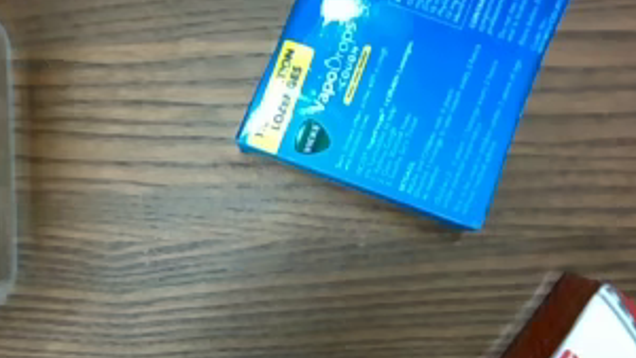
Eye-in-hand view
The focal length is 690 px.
From where the picture was taken, point (x=259, y=136) is about 222 mm away.
Relative to the camera, point (x=283, y=138) sits at a depth of 223 mm.
Straight-line distance, point (x=603, y=251) to point (x=45, y=153): 203 mm.
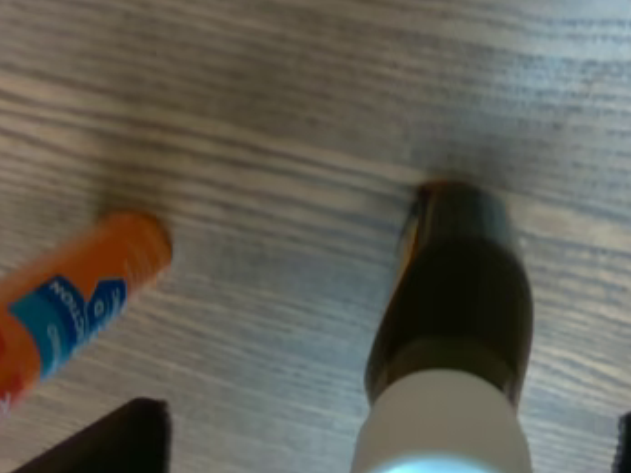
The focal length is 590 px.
From where the picture was taken, point (x=473, y=53) is about 167 mm away.
Relative to the camera, point (x=73, y=246) sits at a depth of 183 mm.
Straight-line distance, point (x=110, y=472) to point (x=420, y=426): 42 mm.
